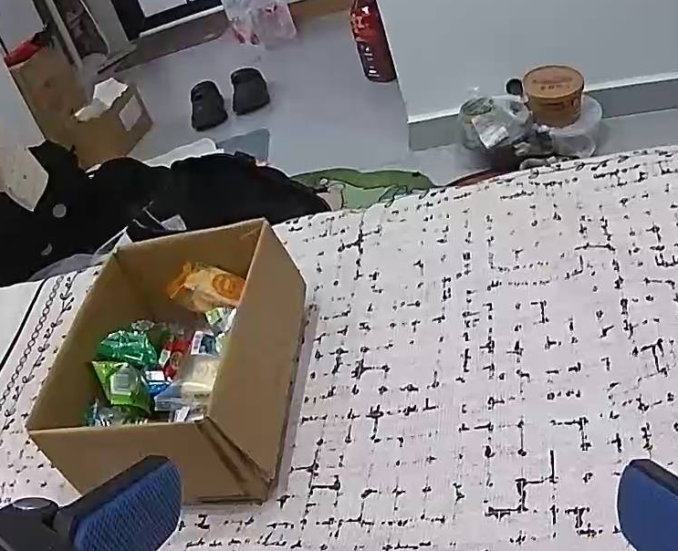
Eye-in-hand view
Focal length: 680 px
Between the spot at pixel (x=460, y=12) and the spot at pixel (x=333, y=58), the one that comes first in depth is the spot at pixel (x=460, y=12).
The additional distance from the camera to the spot at pixel (x=114, y=132), beyond the spot at pixel (x=576, y=44), is 2.1 feet.
Of the spot at pixel (x=657, y=295) and the spot at pixel (x=125, y=308), the one with the larger depth is the spot at pixel (x=125, y=308).
A string stretched from the spot at pixel (x=460, y=12) to the spot at pixel (x=406, y=433) would measure 4.0 feet.
